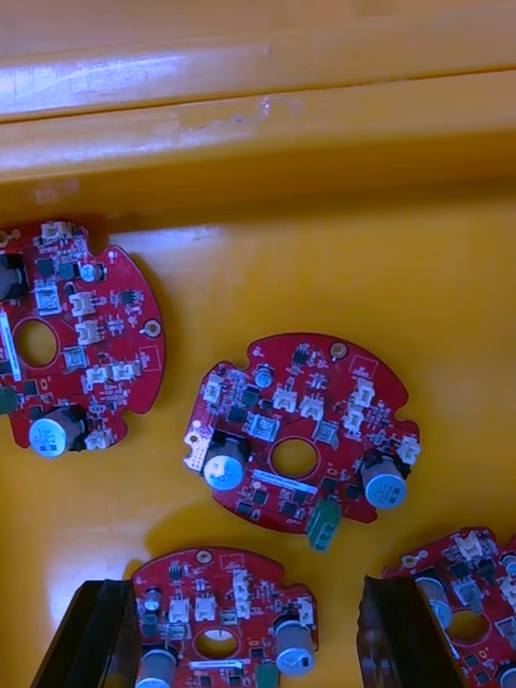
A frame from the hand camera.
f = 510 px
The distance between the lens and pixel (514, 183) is 19.7 centimetres.
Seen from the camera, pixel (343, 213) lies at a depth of 19.9 centimetres.
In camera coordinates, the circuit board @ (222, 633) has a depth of 22.2 centimetres.
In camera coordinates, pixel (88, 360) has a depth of 19.8 centimetres.
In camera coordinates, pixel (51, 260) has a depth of 19.2 centimetres.
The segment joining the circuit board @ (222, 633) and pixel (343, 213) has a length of 18.9 centimetres.
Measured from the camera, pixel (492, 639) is 21.9 centimetres away.
